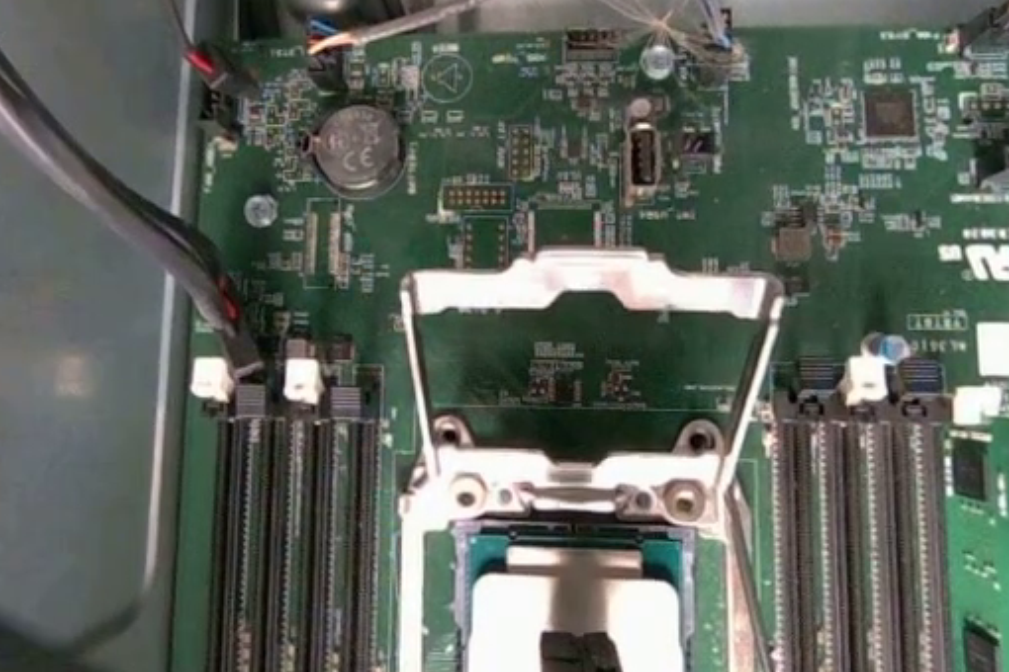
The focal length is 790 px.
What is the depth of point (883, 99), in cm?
17.7
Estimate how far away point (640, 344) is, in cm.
17.5
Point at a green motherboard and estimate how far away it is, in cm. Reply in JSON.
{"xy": [911, 180], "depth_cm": 17.4}
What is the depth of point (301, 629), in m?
0.171
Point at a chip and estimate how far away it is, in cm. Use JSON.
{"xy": [889, 105], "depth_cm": 17.6}
